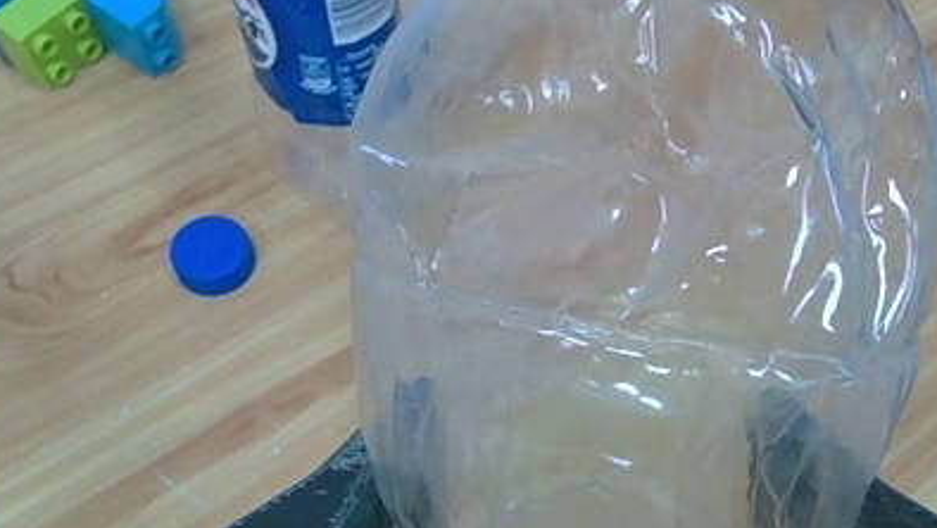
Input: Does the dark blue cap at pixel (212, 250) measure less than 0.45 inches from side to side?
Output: No
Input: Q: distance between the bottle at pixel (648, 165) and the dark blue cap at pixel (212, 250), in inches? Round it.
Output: 13 inches
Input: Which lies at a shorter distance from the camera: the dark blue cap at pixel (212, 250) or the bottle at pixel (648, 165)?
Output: The bottle
